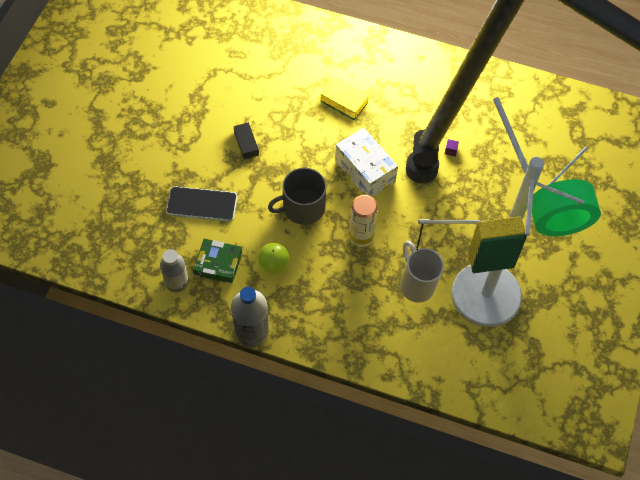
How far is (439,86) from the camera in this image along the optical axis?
2310 mm

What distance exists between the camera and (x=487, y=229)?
1.611 m

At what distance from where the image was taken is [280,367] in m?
2.851

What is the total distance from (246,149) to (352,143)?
0.772 feet

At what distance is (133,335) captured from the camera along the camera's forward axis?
1.534 metres

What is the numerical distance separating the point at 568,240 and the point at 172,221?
84.6 centimetres

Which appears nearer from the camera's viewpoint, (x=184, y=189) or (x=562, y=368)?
(x=562, y=368)

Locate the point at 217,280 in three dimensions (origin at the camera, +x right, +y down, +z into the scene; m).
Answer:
(-0.212, 0.084, 2.064)

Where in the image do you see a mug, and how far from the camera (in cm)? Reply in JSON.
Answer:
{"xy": [302, 196], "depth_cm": 216.0}

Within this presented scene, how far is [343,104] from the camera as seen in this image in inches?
88.41

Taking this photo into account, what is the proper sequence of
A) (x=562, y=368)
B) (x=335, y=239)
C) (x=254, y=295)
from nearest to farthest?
(x=254, y=295), (x=562, y=368), (x=335, y=239)

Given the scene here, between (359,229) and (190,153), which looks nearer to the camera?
(359,229)

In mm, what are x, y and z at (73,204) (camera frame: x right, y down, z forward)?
(-531, -76, 2145)

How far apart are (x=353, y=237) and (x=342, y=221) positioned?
6.9 centimetres

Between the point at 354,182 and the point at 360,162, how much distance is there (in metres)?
0.064

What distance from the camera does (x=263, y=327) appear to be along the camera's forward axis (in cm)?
193.8

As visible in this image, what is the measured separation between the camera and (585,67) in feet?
11.087

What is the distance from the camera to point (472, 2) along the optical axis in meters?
3.507
